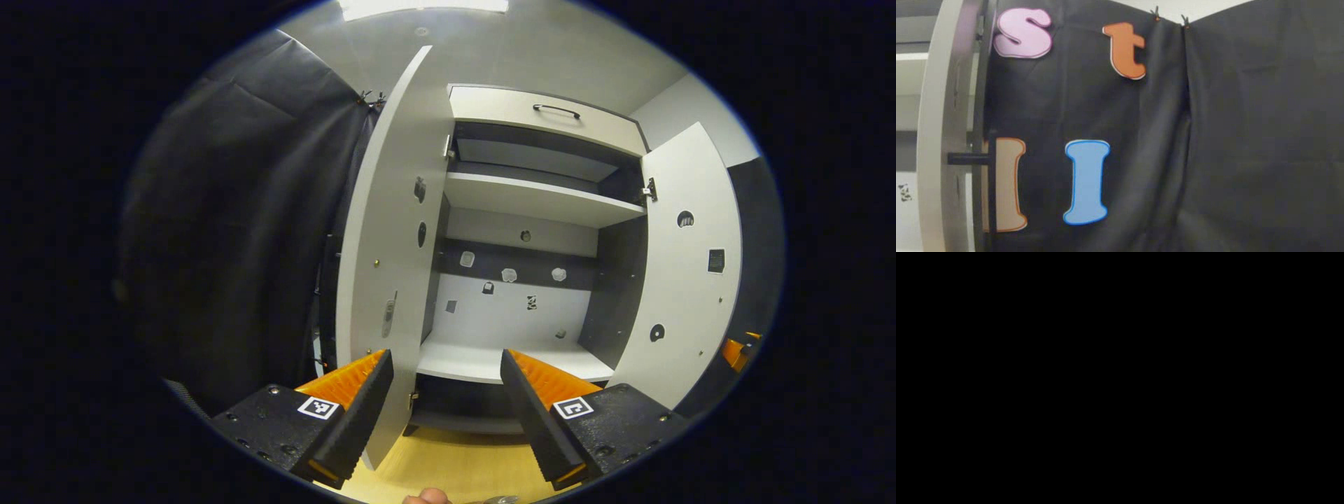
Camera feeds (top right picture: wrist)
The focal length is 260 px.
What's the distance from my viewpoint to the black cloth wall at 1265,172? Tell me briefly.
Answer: About 74.6 centimeters.
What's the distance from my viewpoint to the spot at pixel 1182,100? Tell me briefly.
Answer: About 104.4 centimeters.
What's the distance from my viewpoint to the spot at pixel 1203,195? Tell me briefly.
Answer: About 92.1 centimeters.
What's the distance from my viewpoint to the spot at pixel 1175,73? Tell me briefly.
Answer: About 106.3 centimeters.
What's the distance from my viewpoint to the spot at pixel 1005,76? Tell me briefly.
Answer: About 73.1 centimeters.
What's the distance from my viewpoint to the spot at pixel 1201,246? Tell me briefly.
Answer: About 85.6 centimeters.
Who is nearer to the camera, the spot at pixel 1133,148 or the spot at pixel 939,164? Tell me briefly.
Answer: The spot at pixel 939,164.
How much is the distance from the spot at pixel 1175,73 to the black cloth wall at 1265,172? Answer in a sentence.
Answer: My estimate is 56.7 centimeters.
